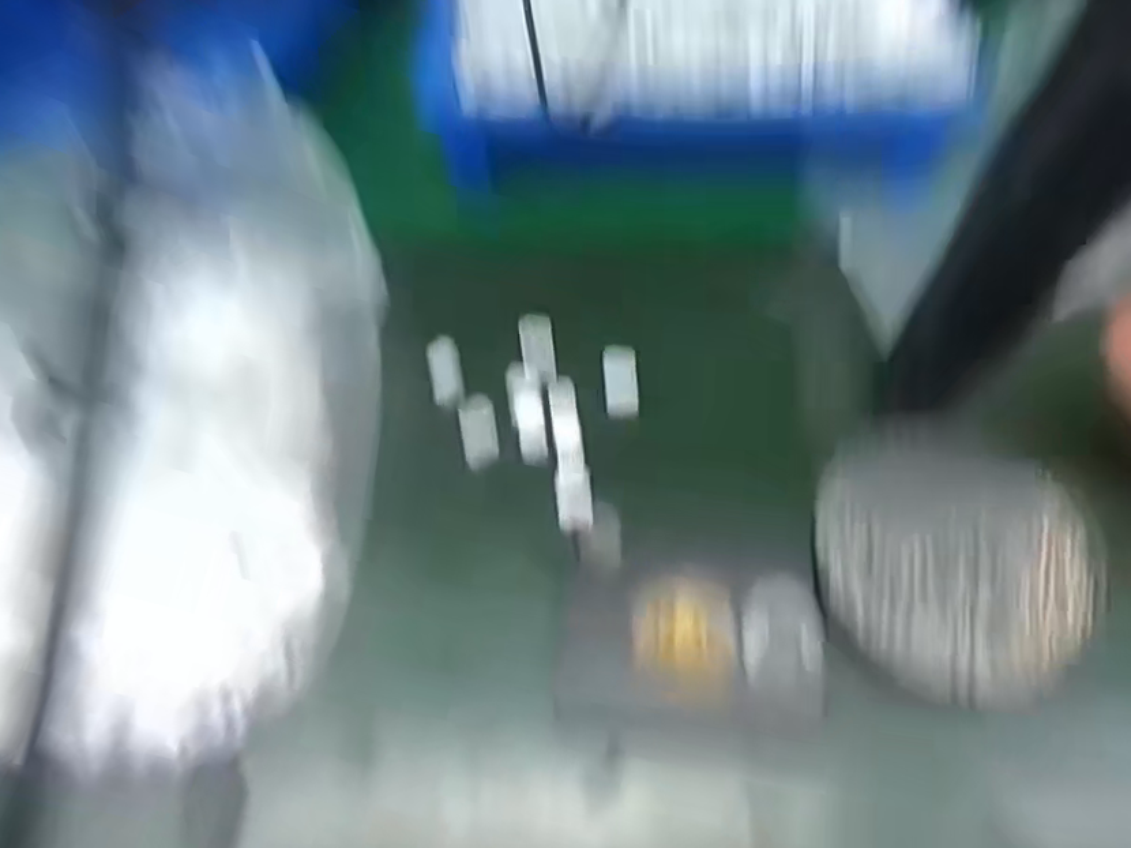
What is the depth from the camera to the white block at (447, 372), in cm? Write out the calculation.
Edges: (440, 335), (451, 408)
Real size across the view ≈ 3.8 cm
Size in the image = √((451 − 440)² + (408 − 335)²) = 74 px
Focal length ≈ 830 px
Distance = focal length × real size / size in the image = 830 × 3.8 / 74 = 42.6 cm
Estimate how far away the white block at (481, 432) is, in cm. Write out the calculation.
Edges: (473, 395), (484, 468)
Real size across the view ≈ 3.7 cm
Size in the image = √((484 − 473)² + (468 − 395)²) = 74 px
Distance = focal length × real size / size in the image = 830 × 3.7 / 74 = 41.5 cm
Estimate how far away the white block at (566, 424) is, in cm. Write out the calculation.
Edges: (561, 376), (574, 467)
Real size across the view ≈ 4.5 cm
Size in the image = √((574 − 561)² + (467 − 376)²) = 92 px
Distance = focal length × real size / size in the image = 830 × 4.5 / 92 = 40.6 cm
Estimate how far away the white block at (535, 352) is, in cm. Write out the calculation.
Edges: (536, 313), (545, 383)
Real size across the view ≈ 3.6 cm
Size in the image = √((545 − 536)² + (383 − 313)²) = 71 px
Distance = focal length × real size / size in the image = 830 × 3.6 / 71 = 42.1 cm
